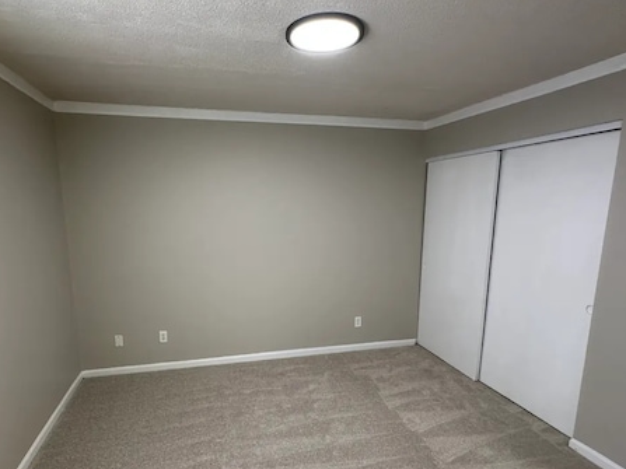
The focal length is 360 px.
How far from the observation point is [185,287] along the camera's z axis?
3.23 metres

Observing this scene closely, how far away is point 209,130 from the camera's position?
3195mm

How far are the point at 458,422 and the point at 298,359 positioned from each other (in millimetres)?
1540

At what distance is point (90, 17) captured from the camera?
1.53 m

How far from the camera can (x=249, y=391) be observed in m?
2.90

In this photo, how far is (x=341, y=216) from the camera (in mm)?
3684

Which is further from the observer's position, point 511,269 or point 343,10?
point 511,269

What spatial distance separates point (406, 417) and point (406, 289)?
5.25 ft

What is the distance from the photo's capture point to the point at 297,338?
364 cm

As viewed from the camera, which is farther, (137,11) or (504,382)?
(504,382)

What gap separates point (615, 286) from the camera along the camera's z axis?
2.24 m

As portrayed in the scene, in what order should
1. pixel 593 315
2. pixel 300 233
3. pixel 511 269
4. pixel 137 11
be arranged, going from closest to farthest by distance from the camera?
1. pixel 137 11
2. pixel 593 315
3. pixel 511 269
4. pixel 300 233

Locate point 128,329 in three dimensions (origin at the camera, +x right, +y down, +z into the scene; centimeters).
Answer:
(-173, 89, 310)

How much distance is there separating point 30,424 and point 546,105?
396 centimetres

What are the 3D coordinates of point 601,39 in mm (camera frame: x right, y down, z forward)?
(1380, -928, 1998)

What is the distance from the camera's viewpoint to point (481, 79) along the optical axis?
2562 mm

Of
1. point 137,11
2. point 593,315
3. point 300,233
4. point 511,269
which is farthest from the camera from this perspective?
point 300,233

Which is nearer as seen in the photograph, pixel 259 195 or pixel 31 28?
pixel 31 28

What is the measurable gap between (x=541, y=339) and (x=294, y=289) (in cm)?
204

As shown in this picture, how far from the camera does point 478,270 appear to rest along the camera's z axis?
3.29 metres

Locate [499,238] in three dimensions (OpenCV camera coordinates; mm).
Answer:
(1499, 57, 3124)

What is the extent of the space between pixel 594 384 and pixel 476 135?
2.03 meters

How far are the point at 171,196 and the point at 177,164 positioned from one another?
0.29 m
